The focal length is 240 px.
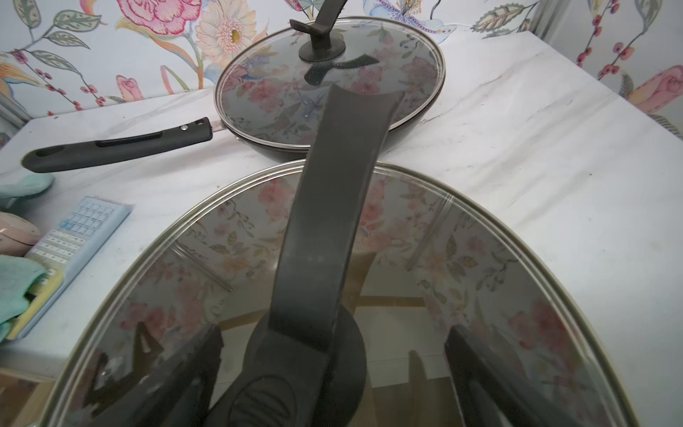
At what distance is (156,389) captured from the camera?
0.064 meters

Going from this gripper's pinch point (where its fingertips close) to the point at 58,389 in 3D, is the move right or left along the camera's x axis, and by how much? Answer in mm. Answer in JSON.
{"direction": "left", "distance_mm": 155}

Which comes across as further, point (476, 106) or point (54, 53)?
point (54, 53)

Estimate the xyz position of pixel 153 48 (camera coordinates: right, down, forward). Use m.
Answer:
(-0.373, -0.302, 0.492)

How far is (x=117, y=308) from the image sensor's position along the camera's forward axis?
0.535 feet

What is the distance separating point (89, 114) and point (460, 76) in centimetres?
76.2

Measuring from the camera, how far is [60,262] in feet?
0.932

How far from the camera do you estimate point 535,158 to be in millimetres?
310

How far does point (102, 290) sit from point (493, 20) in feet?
2.648

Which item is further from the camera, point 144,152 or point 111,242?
point 111,242

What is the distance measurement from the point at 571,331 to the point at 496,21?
623 millimetres

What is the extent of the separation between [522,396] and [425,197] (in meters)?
0.160

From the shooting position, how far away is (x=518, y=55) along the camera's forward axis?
44.9cm

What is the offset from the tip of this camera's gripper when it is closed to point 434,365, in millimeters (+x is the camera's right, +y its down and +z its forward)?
(85, 77, 108)

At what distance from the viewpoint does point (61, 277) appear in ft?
0.904

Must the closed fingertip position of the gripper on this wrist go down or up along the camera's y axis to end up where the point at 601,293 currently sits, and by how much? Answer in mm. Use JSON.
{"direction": "down", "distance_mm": 24}

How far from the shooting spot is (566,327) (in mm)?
136

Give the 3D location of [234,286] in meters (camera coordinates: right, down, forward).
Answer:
(-0.105, 0.081, 0.253)

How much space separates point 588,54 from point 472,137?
1.109 ft

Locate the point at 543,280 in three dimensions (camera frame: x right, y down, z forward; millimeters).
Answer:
(132, 44, 149)

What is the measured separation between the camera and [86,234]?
302 mm

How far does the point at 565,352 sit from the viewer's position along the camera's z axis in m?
0.136

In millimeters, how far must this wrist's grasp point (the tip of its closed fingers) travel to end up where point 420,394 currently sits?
153

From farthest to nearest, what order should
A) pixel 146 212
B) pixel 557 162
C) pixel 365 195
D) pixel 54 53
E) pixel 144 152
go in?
pixel 54 53, pixel 146 212, pixel 557 162, pixel 144 152, pixel 365 195

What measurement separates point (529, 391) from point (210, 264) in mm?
235

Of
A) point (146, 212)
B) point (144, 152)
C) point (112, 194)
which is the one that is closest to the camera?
point (144, 152)

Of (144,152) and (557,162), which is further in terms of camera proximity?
(557,162)
